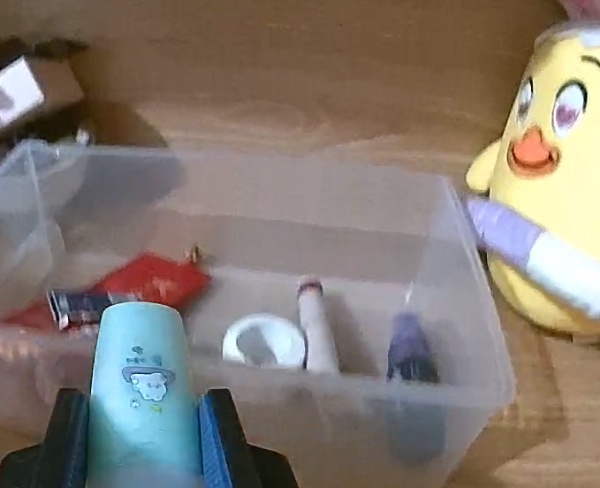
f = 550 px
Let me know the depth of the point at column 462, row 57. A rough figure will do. Its depth is about 14 in.
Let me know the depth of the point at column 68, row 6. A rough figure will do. Its depth is about 14 in.
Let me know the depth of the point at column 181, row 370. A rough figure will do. Its depth is about 5 in.
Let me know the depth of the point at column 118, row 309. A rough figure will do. Its depth is about 5 in.
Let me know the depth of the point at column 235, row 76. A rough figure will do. Its depth is about 15 in.
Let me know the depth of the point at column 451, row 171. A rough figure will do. Its depth is about 16 in.
